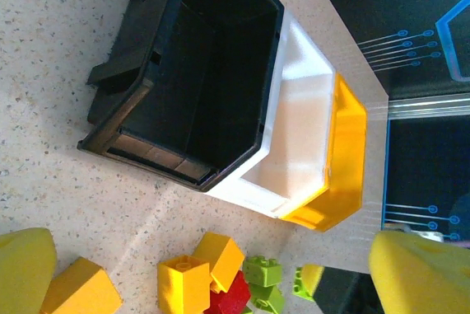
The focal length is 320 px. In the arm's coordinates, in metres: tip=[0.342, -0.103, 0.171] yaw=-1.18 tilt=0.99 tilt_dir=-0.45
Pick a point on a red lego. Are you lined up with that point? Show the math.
Red lego: at (227, 306)
Going straight down, the gripper lands at: (21, 202)
Error right in the image ≈ 0.167 m
Error up in the image ≈ -0.101 m
Image right, in the arm's axes = (cos(yaw), sin(yaw)) = (cos(-1.18), sin(-1.18)) = (0.381, -0.925)
Image up, in the arm's axes = (-sin(yaw), cos(yaw)) = (0.925, 0.381)
Move = error right * image right + error up * image up = 0.167 * (0.381, -0.925) + (-0.101) * (0.925, 0.381) = (-0.030, -0.193) m
Target = tip + move = (0.342, -0.103) + (-0.030, -0.193) = (0.312, -0.296) m
Length of the move = sqrt((-0.030)^2 + (-0.193)^2) = 0.195 m
Lined up (within 0.02 m)? 0.195 >= 0.02, so no
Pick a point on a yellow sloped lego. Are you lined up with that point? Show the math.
Yellow sloped lego: at (183, 276)
Going straight down, the gripper lands at: (21, 202)
Error right in the image ≈ 0.113 m
Error up in the image ≈ -0.063 m
Image right, in the arm's axes = (cos(yaw), sin(yaw)) = (cos(-1.18), sin(-1.18)) = (0.381, -0.925)
Image up, in the arm's axes = (-sin(yaw), cos(yaw)) = (0.925, 0.381)
Move = error right * image right + error up * image up = 0.113 * (0.381, -0.925) + (-0.063) * (0.925, 0.381) = (-0.015, -0.129) m
Target = tip + move = (0.342, -0.103) + (-0.015, -0.129) = (0.327, -0.232) m
Length of the move = sqrt((-0.015)^2 + (-0.129)^2) = 0.130 m
Lined up (within 0.02 m)? 0.130 >= 0.02, so no
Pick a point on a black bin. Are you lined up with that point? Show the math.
Black bin: at (178, 111)
Going straight down, the gripper lands at: (21, 202)
Error right in the image ≈ 0.126 m
Error up in the image ≈ 0.074 m
Image right, in the arm's axes = (cos(yaw), sin(yaw)) = (cos(-1.18), sin(-1.18)) = (0.381, -0.925)
Image up, in the arm's axes = (-sin(yaw), cos(yaw)) = (0.925, 0.381)
Move = error right * image right + error up * image up = 0.126 * (0.381, -0.925) + 0.074 * (0.925, 0.381) = (0.116, -0.088) m
Target = tip + move = (0.342, -0.103) + (0.116, -0.088) = (0.458, -0.191) m
Length of the move = sqrt(0.116^2 + (-0.088)^2) = 0.146 m
Lined up (within 0.02 m)? 0.146 >= 0.02, so no
